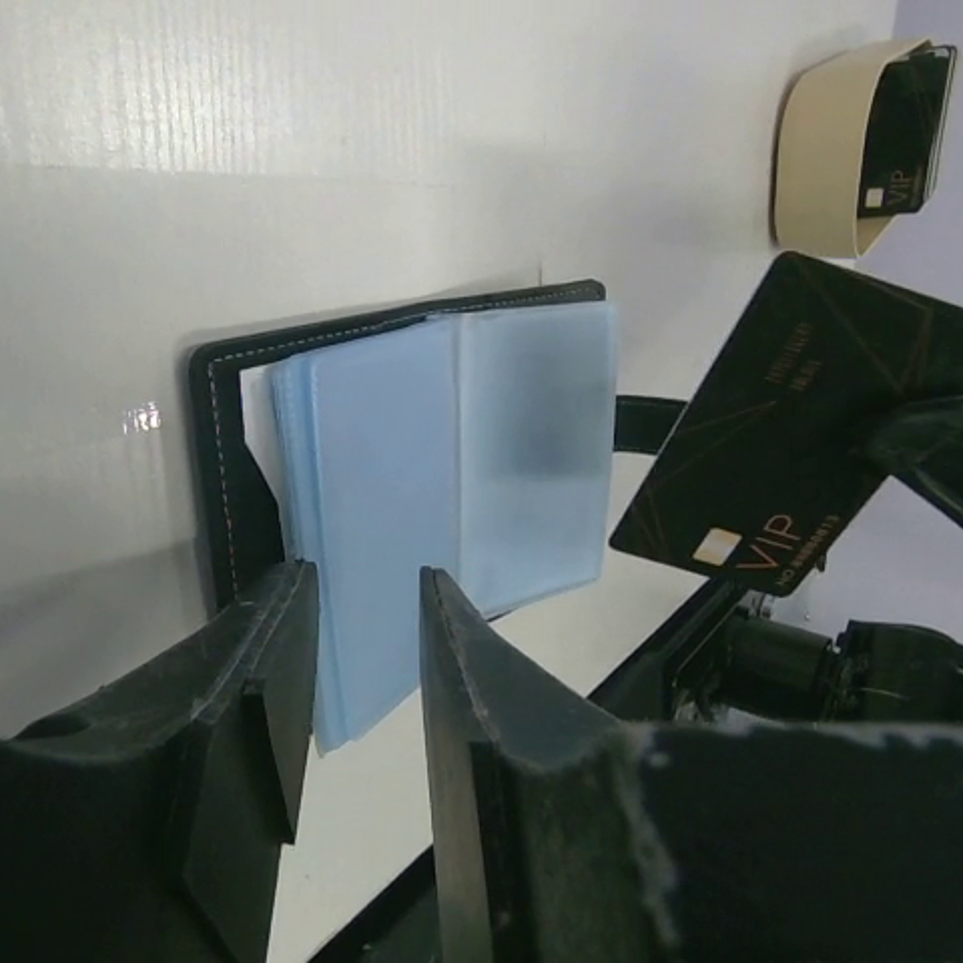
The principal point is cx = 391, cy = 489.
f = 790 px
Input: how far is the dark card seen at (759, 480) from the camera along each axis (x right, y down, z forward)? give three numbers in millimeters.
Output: (97, -2, 203)
